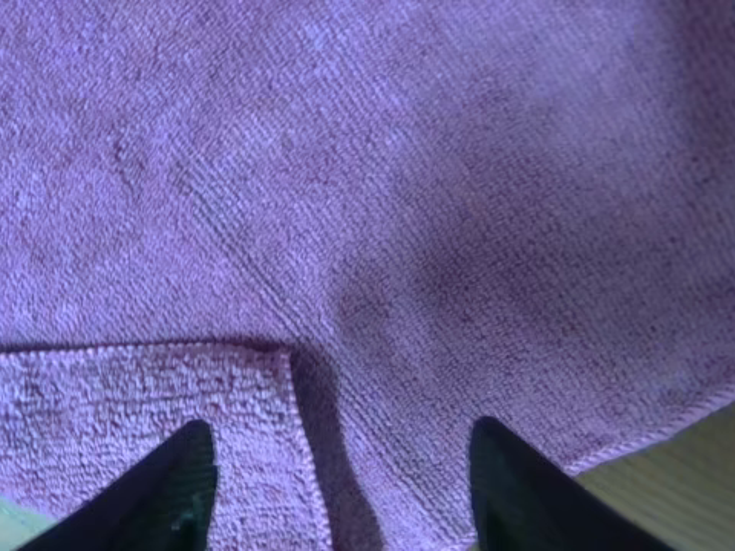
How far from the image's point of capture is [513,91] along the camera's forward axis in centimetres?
12.2

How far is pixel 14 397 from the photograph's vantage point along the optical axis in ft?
0.459

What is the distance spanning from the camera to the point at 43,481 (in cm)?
14.6

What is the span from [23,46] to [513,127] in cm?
12.5

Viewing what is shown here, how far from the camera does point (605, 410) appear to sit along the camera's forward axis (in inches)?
5.49

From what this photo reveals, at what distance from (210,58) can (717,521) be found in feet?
0.612

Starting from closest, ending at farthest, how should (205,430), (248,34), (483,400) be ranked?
1. (205,430)
2. (248,34)
3. (483,400)

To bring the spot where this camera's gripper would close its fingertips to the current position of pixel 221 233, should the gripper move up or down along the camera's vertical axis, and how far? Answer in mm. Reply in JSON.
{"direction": "up", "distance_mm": 45}

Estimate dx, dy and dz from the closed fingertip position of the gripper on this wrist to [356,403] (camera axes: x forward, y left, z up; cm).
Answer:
(4.5, -0.3, -0.1)

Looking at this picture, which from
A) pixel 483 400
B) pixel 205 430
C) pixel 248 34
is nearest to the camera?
pixel 205 430

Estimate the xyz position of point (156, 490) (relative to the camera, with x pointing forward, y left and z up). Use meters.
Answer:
(0.065, 0.028, -0.029)

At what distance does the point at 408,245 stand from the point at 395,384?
0.039 metres

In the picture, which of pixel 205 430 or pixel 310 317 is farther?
pixel 310 317

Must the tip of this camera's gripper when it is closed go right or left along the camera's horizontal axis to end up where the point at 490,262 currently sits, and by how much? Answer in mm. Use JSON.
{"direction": "right", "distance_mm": 38}

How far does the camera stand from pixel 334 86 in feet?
0.399

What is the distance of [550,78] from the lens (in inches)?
4.78

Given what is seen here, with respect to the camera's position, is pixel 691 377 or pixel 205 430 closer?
pixel 205 430

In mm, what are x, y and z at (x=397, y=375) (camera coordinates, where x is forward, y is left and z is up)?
(138, -8, -28)

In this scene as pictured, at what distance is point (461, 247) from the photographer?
0.130m

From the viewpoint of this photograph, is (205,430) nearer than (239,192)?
Yes

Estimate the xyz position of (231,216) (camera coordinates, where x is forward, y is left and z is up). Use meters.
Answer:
(0.128, 0.036, 0.015)

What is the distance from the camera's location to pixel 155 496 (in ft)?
0.211

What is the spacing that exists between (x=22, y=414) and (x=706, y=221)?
19.6cm

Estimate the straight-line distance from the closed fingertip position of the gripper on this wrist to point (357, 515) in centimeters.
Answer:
6.4

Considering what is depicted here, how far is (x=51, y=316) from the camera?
0.135 m

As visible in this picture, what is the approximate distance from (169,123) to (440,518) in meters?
0.134

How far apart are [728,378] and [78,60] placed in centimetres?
18.8
